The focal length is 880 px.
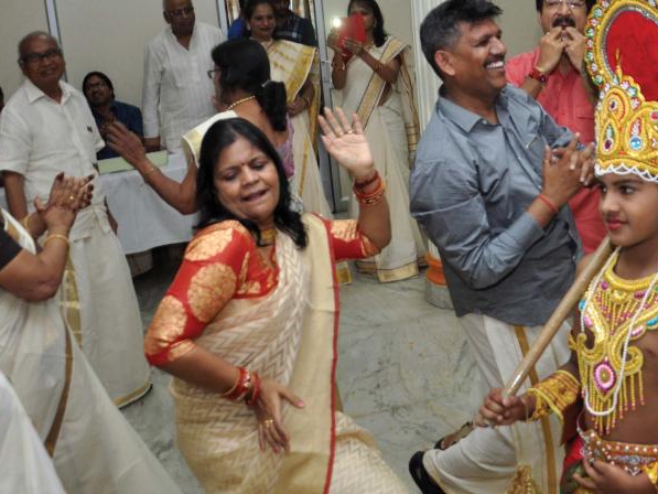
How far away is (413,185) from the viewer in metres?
2.42

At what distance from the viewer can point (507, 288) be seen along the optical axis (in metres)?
2.43

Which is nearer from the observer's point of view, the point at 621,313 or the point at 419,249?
the point at 621,313

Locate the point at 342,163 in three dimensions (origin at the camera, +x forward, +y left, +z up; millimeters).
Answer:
(2219, -34, 210)

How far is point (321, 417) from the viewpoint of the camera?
215 centimetres

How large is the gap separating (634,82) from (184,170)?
370 cm

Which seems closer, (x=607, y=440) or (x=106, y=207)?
(x=607, y=440)

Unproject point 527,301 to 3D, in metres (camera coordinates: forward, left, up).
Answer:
(2.42, -0.55, -0.15)

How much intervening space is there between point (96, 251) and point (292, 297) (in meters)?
2.10

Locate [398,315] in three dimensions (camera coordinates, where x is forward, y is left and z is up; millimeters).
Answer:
(4830, -383, -380)

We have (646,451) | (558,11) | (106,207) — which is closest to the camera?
(646,451)

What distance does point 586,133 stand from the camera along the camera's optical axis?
2.93 metres

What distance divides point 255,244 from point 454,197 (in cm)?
57

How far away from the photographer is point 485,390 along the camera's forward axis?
2699 millimetres

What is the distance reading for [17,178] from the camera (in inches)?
149

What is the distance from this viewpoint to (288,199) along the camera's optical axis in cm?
227

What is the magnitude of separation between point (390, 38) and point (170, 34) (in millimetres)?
1441

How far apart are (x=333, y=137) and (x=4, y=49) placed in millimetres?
4975

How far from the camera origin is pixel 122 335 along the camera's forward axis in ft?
13.3

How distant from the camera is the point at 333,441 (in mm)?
2143

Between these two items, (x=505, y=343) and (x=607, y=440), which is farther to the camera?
(x=505, y=343)

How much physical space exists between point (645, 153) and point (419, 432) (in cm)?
203

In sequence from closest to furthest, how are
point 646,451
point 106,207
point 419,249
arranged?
point 646,451 → point 106,207 → point 419,249
